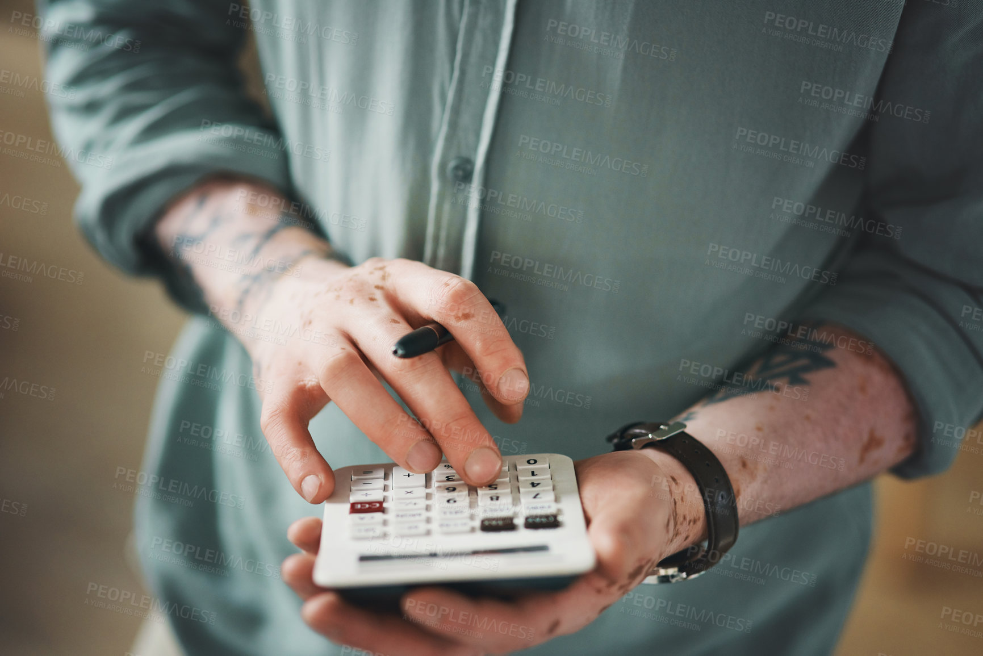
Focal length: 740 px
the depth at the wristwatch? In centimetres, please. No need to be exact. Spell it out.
Thirty-two centimetres

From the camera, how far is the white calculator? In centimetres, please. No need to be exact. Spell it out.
Twenty-eight centimetres

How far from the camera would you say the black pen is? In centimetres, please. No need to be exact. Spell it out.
Thirty centimetres

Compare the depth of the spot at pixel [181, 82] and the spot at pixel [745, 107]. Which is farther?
The spot at pixel [181, 82]

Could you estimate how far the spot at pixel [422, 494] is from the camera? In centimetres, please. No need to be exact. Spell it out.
Thirty centimetres

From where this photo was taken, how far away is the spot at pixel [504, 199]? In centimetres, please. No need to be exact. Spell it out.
Thirty-four centimetres

